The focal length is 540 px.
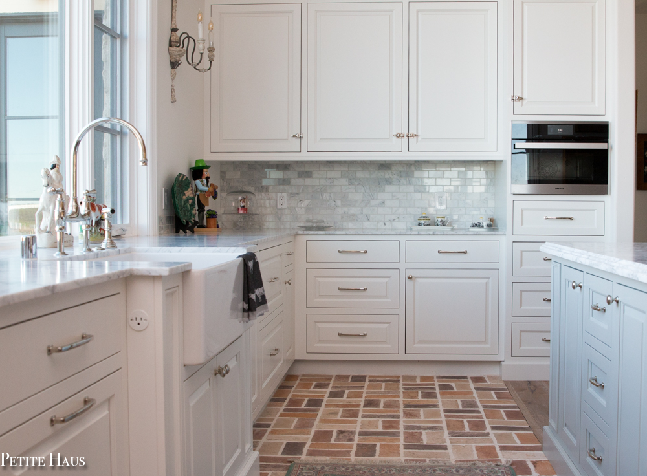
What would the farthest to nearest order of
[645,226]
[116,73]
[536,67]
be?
[645,226] > [536,67] > [116,73]

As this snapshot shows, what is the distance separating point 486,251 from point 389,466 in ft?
5.46

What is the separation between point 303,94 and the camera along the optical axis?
3611 mm

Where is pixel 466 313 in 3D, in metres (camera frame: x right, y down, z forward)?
(0.91, 0.48, 3.42)

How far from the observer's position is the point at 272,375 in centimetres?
284

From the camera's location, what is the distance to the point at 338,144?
361cm

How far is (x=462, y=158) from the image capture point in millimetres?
3561

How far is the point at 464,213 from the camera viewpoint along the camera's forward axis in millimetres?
3928

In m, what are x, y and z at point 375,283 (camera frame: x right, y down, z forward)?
(0.33, 0.29, 3.44)

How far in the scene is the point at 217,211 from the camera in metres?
4.02

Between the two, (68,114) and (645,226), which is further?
(645,226)

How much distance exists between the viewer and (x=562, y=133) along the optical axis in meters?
3.39

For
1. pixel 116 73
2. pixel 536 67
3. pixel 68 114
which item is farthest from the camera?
pixel 536 67

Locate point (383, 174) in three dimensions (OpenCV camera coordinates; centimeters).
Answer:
(44, -47, 396)

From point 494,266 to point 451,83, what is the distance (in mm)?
1232

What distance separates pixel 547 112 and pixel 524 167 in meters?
0.37

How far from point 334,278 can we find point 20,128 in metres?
2.02

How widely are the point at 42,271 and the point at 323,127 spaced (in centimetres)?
261

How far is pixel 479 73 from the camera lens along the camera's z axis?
11.6 feet

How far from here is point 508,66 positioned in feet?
11.1

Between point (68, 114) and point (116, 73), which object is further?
point (116, 73)

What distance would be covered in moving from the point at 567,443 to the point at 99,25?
2679 millimetres
